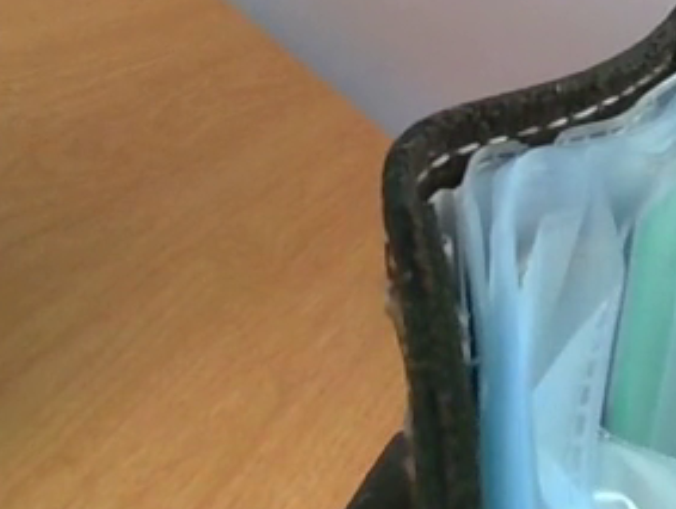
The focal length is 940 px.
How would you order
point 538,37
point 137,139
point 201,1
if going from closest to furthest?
point 137,139
point 538,37
point 201,1

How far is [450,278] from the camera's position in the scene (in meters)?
0.08

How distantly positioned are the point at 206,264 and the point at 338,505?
0.17 m

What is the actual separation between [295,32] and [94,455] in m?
0.49

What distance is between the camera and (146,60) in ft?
2.37

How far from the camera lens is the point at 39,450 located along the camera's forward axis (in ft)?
1.53

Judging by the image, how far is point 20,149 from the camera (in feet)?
1.94

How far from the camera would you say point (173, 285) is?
1.896 ft

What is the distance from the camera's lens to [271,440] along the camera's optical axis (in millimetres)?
534

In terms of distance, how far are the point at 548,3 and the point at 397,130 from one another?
18.4 centimetres

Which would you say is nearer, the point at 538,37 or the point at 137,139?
the point at 137,139

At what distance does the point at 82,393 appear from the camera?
49.7 cm

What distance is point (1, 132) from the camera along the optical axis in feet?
1.95

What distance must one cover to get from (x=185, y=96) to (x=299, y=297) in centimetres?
19.4

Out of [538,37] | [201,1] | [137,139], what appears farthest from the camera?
[201,1]

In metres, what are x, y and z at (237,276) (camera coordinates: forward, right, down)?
(0.609, -0.061, 0.012)

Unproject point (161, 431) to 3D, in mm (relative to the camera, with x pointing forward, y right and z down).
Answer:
(504, -87, 88)

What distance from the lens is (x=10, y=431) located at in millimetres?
465

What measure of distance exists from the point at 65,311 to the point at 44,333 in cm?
1.9

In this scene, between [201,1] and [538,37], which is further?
[201,1]

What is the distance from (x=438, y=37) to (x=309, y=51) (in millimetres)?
127

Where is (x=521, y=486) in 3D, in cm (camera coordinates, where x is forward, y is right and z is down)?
(7.5, 1.5, 1.8)
